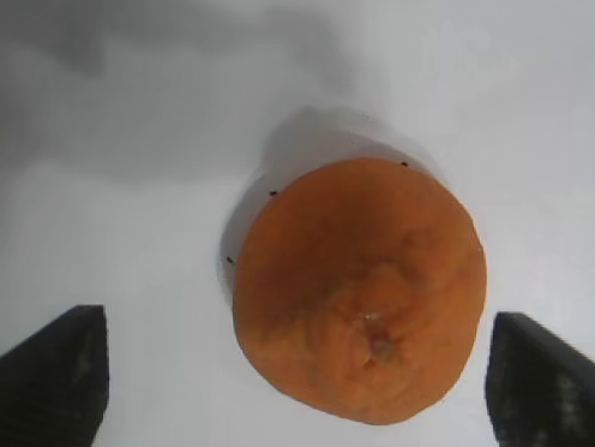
Q: Compare the depth of the surface at column 88, row 440 and the surface at column 29, row 60; which is closer to the camera?
A: The surface at column 88, row 440.
Q: Find the distance between the surface at column 88, row 440 and the surface at column 102, row 87. Use inches.
A: About 6 inches.
Q: Could you estimate how far the surface at column 258, row 252 is from the camera (inches)?
A: About 8 inches.
Q: I need to know which is nearer the camera, the surface at column 325, row 224 or the surface at column 77, row 257.
A: The surface at column 325, row 224.
Q: What's the depth to the surface at column 102, row 87 (inches)?
A: About 9 inches.
Q: I want to know how far the surface at column 127, row 174 is from the camera. Use inches.
A: About 9 inches.
Q: I'd like to know the distance between the surface at column 77, row 257 and the surface at column 258, row 252. Use inches.
A: About 3 inches.
